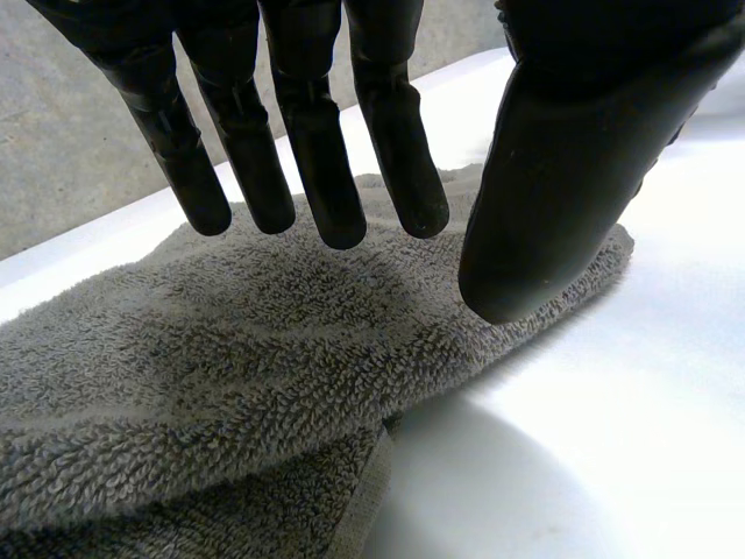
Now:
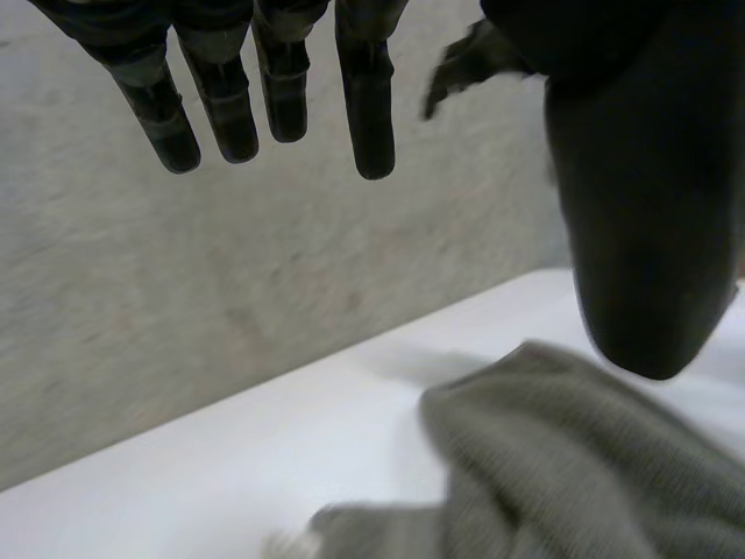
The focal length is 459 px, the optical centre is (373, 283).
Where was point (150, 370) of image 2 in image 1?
[91, 154]
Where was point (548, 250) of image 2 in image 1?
[489, 33]
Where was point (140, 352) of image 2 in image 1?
[74, 133]
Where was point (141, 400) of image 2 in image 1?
[88, 184]
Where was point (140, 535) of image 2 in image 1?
[113, 265]
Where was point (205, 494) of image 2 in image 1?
[168, 235]
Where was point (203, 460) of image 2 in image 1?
[162, 219]
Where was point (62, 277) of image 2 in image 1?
out of view
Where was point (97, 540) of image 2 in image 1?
[73, 275]
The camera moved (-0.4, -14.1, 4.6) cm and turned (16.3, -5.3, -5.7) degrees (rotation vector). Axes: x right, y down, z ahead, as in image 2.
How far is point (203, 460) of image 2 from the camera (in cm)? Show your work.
In image 1: (162, 219)
Lens distortion: small
Without the rotation = (162, 219) rotated by (-16.3, 5.3, 5.7) degrees = (213, 332)
Shift in y = 332 - 460 = -128 px
Pixels from centre = 332 - 283 = 49 px
Depth = (focal length · move down - pixels from centre · move ahead) / shift = (459 · (-14.1) - 49 · 4.6) / (-128) = (-6471.9 - 225.4) / (-128) = -6697.3 / (-128) = 52.3 cm
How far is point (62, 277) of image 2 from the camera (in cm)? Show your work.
In image 1: out of view, so can't triangulate
Estimated depth ≈ 54.8 cm
